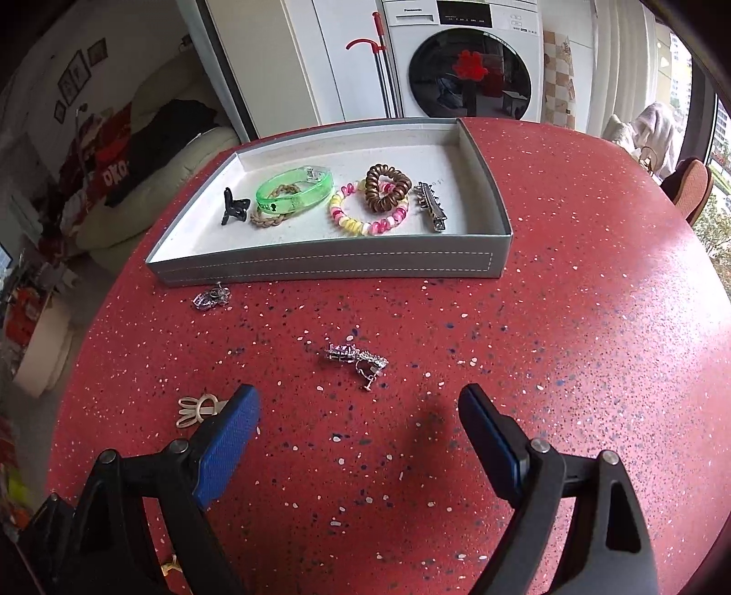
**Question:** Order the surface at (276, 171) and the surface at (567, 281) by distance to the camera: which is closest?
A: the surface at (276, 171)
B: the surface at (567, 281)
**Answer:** B

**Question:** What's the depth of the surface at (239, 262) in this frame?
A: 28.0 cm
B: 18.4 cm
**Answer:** B

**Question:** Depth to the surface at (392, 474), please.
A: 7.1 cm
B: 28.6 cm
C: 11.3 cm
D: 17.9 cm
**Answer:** C

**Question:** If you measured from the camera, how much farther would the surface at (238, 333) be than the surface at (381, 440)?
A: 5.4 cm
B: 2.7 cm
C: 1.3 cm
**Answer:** A

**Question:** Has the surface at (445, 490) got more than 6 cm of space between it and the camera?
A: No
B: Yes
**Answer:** B

